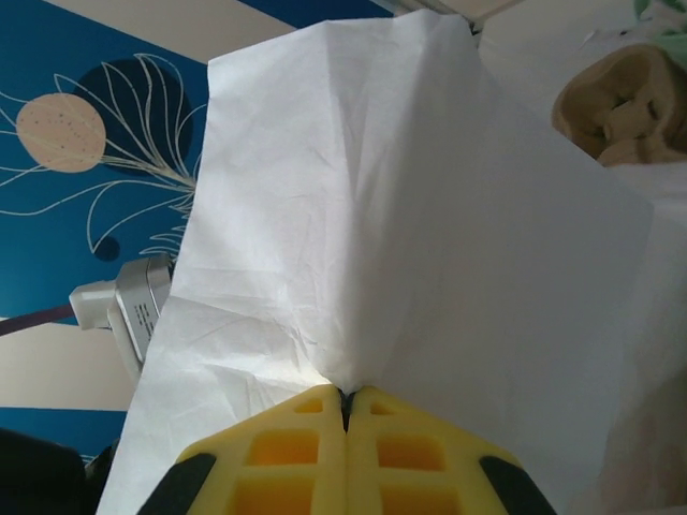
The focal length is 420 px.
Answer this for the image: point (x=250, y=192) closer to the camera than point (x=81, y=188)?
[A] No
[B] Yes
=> [B] Yes
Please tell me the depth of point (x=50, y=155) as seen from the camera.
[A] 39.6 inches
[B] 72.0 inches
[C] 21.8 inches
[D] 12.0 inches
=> [C] 21.8 inches
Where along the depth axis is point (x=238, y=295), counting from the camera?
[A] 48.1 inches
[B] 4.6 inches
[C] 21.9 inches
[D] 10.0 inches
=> [B] 4.6 inches
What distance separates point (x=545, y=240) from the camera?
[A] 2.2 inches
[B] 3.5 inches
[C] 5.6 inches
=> [C] 5.6 inches
